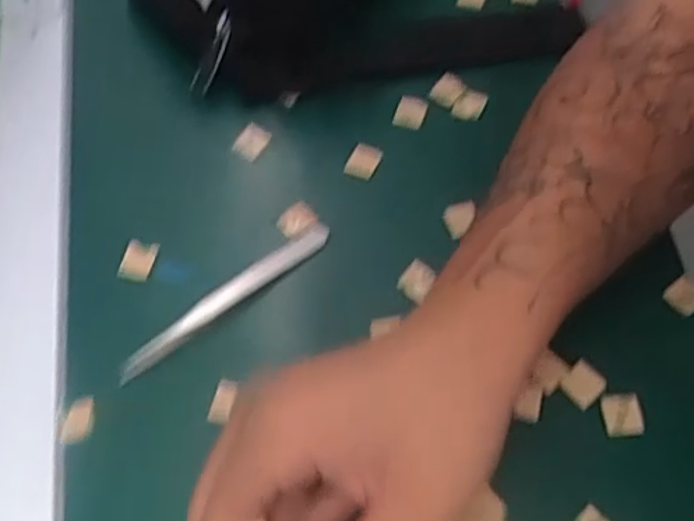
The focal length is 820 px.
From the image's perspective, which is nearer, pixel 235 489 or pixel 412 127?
pixel 235 489

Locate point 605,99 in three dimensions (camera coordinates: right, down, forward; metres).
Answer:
(0.112, -0.069, 0.357)

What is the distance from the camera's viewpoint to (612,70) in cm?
36.3

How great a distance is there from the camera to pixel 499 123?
0.461 metres

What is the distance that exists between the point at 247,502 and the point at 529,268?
133mm

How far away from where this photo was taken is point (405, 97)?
45.4 cm

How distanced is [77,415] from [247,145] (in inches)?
6.75

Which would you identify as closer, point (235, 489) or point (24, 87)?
point (235, 489)

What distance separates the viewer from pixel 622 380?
0.369 meters

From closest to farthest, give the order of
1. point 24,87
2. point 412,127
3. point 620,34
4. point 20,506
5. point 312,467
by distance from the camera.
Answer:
point 312,467, point 620,34, point 412,127, point 24,87, point 20,506

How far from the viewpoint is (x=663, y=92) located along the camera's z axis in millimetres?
357

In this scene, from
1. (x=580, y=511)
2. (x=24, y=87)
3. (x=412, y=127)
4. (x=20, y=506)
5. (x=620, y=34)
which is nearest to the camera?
(x=580, y=511)

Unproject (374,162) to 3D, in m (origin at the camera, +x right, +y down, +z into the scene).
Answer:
(0.015, -0.052, 0.433)

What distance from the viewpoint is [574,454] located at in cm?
34.9

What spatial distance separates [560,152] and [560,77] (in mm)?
50

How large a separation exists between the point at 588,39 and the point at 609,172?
0.267ft

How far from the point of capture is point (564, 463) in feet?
1.138

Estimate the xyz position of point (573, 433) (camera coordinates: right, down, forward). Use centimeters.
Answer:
(9.7, 7.5, 35.4)

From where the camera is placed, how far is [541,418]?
14.03 inches

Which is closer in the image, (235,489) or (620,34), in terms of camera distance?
(235,489)

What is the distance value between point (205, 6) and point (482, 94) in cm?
16.2

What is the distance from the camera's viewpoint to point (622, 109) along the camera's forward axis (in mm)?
354

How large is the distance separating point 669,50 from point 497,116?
0.363 ft
